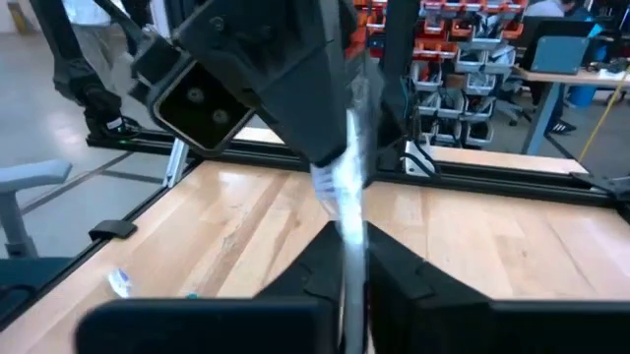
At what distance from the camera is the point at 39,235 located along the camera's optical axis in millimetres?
1683

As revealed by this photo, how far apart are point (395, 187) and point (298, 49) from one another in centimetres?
48.4

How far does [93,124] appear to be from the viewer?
0.661m

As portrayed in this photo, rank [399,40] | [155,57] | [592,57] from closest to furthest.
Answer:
[155,57] → [399,40] → [592,57]

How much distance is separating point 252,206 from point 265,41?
1.345ft

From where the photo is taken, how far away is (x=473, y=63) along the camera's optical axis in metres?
1.849

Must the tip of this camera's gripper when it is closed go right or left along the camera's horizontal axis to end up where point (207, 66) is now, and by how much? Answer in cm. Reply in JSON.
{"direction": "left", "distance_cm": 5.2}

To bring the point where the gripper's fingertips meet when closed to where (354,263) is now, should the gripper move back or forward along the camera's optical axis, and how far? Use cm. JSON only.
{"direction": "back", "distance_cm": 2.4}

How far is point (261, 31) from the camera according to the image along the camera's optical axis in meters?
0.115

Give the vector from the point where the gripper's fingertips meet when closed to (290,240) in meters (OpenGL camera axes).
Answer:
(-0.046, -0.067, -0.329)

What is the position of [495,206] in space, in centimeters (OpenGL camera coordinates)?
(29.1, -4.4, -51.4)

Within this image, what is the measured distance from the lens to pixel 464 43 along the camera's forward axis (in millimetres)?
1858

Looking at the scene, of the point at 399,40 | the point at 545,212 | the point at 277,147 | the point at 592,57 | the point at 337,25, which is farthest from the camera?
the point at 592,57

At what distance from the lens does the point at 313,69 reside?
10.0 centimetres

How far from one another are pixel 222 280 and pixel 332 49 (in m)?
0.338

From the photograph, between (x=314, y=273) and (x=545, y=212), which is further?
(x=545, y=212)

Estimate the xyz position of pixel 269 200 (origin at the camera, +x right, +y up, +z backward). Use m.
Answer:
(-0.078, -0.035, -0.524)

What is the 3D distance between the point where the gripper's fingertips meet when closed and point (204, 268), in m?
0.330

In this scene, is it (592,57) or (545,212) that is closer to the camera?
(545,212)

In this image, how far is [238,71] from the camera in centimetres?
11.6

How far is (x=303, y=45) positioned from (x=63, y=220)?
2.239 meters

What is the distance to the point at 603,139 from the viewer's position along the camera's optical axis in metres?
2.801

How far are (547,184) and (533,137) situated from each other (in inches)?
78.54

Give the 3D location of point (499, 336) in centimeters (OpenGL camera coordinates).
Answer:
(2.1, -1.8, -3.5)

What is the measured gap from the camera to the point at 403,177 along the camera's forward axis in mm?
567

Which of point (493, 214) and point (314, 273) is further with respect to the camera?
point (493, 214)

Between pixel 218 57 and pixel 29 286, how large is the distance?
40.7 cm
